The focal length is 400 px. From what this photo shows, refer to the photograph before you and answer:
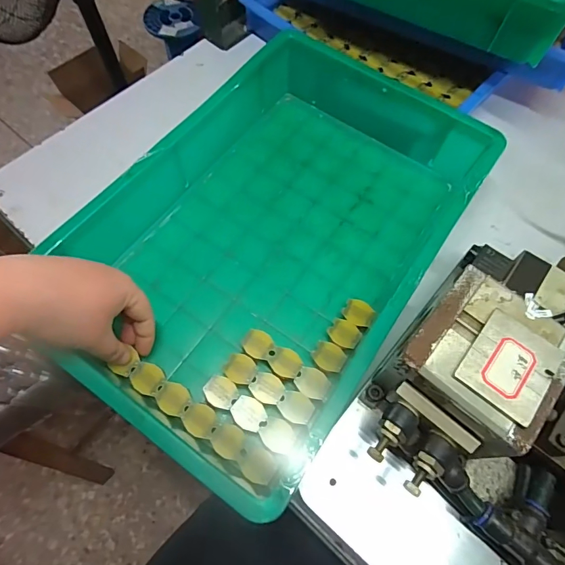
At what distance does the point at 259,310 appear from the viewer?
0.412 m

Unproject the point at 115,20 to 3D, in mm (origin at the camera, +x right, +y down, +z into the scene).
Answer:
(-695, -1092, 1666)

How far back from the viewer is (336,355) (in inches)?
14.72

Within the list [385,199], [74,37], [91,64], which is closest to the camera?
[385,199]

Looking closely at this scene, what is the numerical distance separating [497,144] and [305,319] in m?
0.272

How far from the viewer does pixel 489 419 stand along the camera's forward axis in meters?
0.245

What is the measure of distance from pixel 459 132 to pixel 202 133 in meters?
0.280

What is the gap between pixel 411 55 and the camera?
578 mm

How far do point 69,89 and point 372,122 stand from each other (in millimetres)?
1227

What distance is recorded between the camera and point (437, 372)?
0.837 feet

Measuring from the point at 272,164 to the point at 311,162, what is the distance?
48 millimetres

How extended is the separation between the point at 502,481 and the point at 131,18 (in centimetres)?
204.2

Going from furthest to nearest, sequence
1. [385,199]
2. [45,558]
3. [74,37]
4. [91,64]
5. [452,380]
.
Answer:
[74,37]
[91,64]
[45,558]
[385,199]
[452,380]

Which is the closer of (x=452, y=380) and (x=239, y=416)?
(x=452, y=380)

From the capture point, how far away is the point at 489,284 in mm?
283

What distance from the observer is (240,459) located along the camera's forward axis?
1.102 feet

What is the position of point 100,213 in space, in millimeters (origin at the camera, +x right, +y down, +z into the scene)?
(-170, -64, 374)

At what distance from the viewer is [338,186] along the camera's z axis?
483 mm

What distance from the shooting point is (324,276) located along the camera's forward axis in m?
0.430

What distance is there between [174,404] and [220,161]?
0.938 ft

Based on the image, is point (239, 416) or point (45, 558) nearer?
point (239, 416)

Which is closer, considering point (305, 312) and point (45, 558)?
point (305, 312)

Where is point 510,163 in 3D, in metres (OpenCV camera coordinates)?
(0.293, -0.153, 0.516)
